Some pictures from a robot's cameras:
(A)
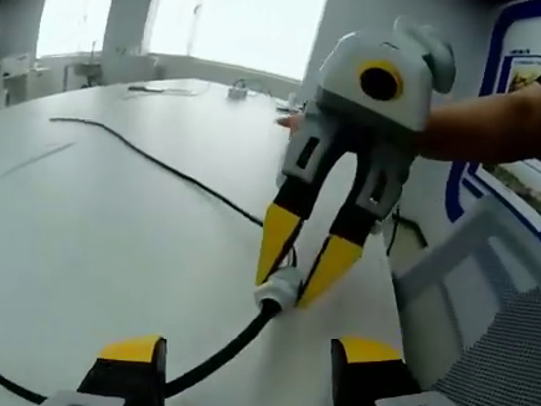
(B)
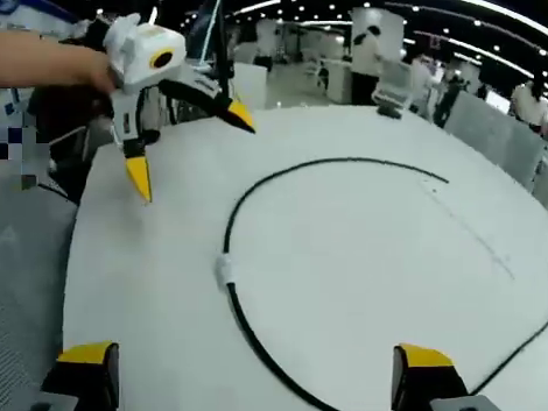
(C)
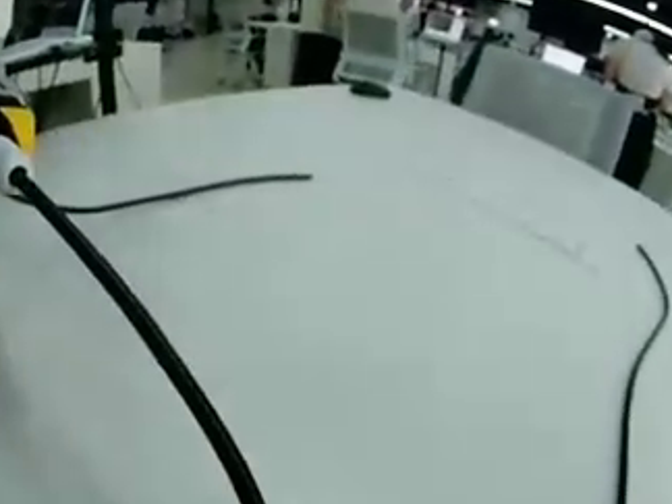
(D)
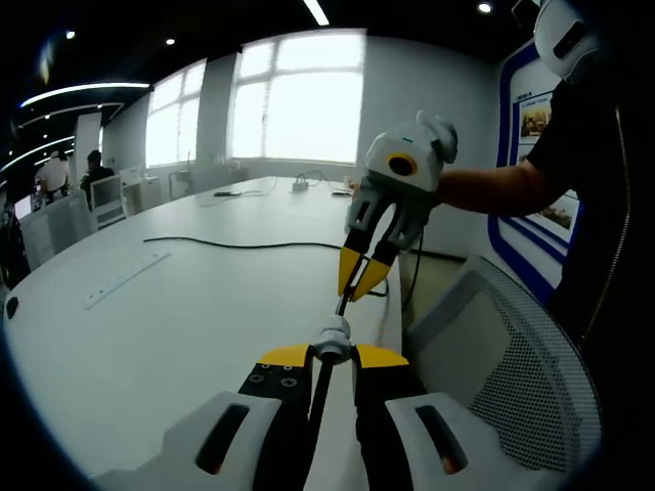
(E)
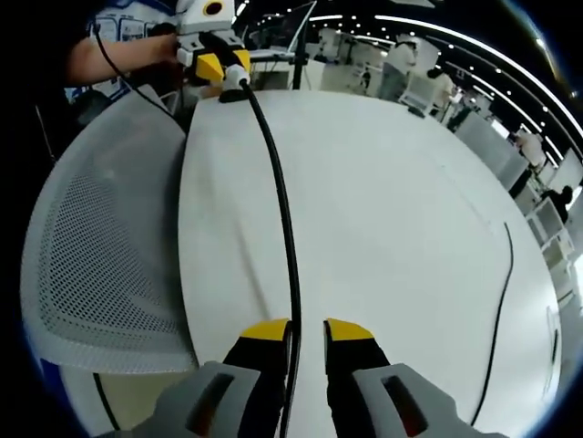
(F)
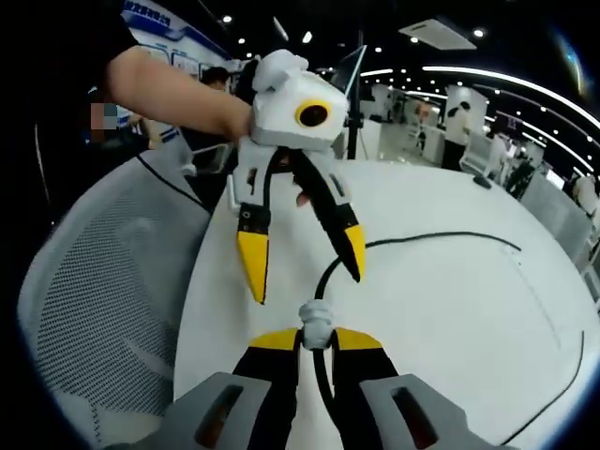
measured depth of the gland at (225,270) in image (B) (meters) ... 0.23
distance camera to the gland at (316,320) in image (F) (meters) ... 0.12
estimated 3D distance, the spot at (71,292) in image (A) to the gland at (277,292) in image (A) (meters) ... 0.17
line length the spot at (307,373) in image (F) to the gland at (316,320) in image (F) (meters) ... 0.08
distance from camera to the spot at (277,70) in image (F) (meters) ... 0.12
